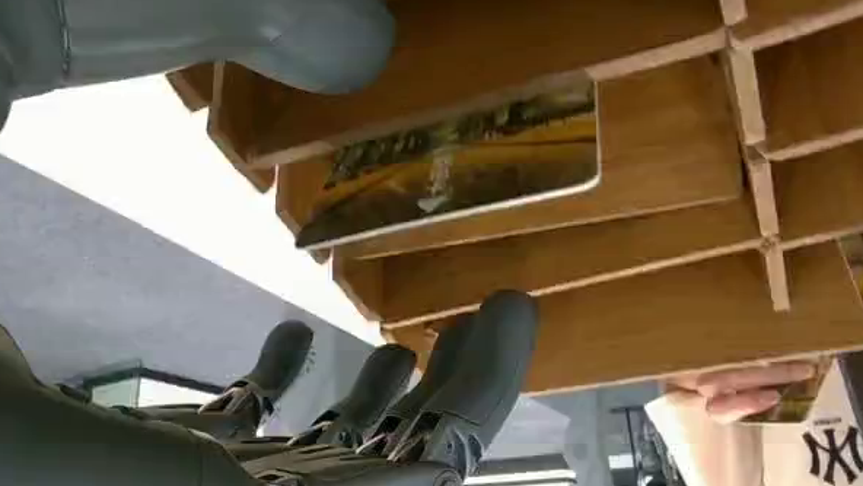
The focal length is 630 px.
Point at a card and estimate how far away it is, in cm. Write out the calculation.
Location: (508, 156)
Opposite edges: (323, 206), (596, 133)
Size in the image = sqrt((596 - 323)^2 + (206 - 133)^2) = 283 px
Real size: about 5.1 cm
Distance from the camera = focal length * real size / size in the image = 630 * 5.1 / 283 = 11.4 cm
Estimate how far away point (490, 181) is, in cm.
10.7
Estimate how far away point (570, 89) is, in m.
0.118
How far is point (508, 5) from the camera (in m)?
0.135
